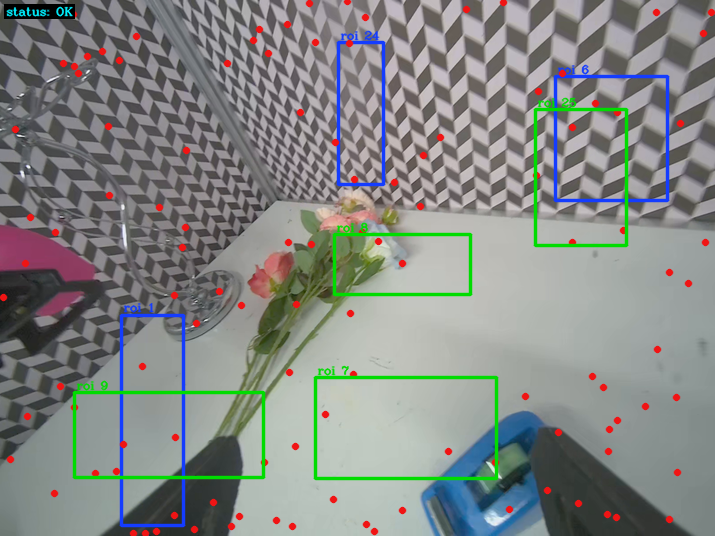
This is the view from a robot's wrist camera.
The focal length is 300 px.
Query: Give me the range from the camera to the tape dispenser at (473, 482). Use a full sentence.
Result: The range from the camera to the tape dispenser at (473, 482) is 9.0 inches.
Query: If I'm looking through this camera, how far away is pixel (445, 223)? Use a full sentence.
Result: The distance between the camera and pixel (445, 223) comes out to 20.0 inches.
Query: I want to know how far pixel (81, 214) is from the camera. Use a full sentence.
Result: Pixel (81, 214) lies at roughly 21.5 inches from the camera.
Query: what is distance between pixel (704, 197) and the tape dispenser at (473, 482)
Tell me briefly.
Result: Straight-line distance, pixel (704, 197) to the tape dispenser at (473, 482): 15.6 inches.
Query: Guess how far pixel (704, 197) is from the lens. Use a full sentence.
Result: From the viewpoint of this photo, pixel (704, 197) is 13.6 inches away.
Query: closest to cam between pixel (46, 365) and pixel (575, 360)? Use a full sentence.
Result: Measured from the camera, the closer of pixel (46, 365) and pixel (575, 360) is pixel (575, 360).
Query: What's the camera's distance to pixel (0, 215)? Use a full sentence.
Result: From the lens, pixel (0, 215) is about 18.5 inches away.
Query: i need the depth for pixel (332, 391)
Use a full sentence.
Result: Relative to the camera, pixel (332, 391) sits at a depth of 13.9 inches.
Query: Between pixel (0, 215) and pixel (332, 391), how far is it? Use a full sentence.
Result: In the real scene, pixel (332, 391) and pixel (0, 215) are separated by 23.5 inches, point to point.
